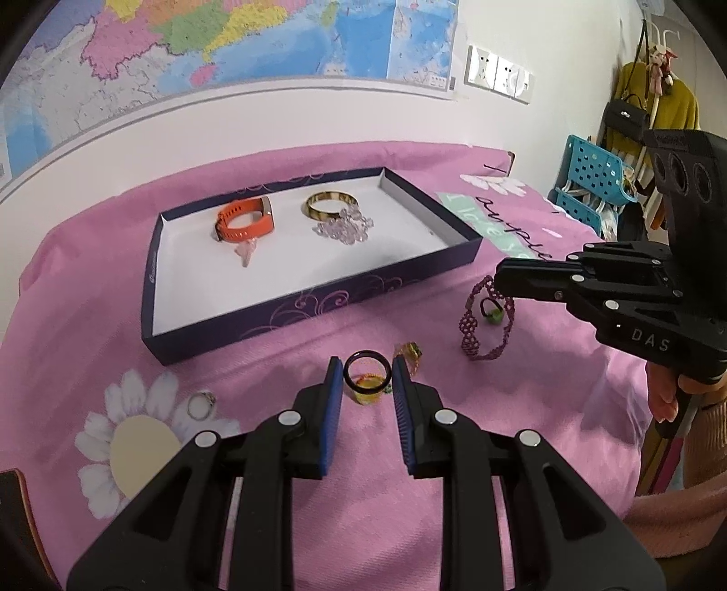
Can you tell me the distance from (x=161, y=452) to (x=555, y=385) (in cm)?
27.8

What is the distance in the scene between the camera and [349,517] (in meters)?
0.110

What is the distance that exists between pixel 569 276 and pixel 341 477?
0.163 m

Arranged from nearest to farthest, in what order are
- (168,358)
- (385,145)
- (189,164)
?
1. (168,358)
2. (189,164)
3. (385,145)

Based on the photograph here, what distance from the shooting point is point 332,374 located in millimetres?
107

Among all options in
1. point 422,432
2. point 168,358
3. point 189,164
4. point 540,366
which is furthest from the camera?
point 189,164

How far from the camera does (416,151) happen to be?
1.486ft

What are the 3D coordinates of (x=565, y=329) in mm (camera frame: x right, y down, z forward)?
(190, 35, 215)

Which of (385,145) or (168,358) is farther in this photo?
(385,145)

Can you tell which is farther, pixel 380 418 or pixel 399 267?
pixel 399 267

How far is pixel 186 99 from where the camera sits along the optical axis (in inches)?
9.44

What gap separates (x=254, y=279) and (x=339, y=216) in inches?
4.54

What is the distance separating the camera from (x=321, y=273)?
23.8 centimetres

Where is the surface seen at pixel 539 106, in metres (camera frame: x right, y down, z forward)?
(0.472, -0.507, 0.519)

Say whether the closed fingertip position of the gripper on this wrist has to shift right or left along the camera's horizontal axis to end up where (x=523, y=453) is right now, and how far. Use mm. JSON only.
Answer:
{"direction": "right", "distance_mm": 44}

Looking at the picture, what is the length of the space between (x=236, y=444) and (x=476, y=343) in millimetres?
179

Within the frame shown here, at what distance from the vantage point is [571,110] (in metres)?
0.579

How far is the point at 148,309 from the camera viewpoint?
15.8 cm

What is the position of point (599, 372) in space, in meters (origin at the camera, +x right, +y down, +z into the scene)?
(0.211, 0.071, 0.179)

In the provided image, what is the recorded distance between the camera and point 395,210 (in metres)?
0.330

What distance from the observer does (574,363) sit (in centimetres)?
18.7

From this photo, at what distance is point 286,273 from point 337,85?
0.308 meters

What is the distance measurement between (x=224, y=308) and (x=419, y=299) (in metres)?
0.158

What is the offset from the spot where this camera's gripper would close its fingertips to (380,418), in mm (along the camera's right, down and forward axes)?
(9, 40, 24)

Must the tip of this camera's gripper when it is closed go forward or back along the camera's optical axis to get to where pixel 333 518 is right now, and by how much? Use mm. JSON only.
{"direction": "back", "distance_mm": 22}

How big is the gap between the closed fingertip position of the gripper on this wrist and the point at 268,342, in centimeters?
8.6
